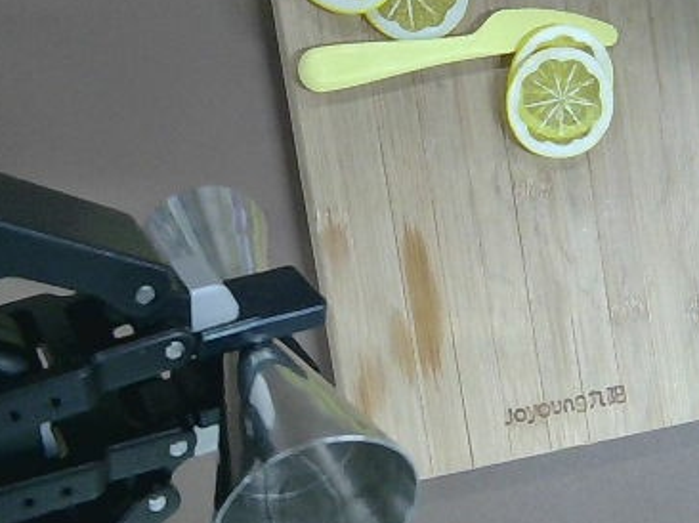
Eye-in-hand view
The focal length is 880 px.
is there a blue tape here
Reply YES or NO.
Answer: NO.
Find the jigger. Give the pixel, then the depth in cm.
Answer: (306, 474), 21 cm
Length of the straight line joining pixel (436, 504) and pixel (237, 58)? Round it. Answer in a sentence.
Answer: Between pixel (436, 504) and pixel (237, 58), the distance is 26 cm.
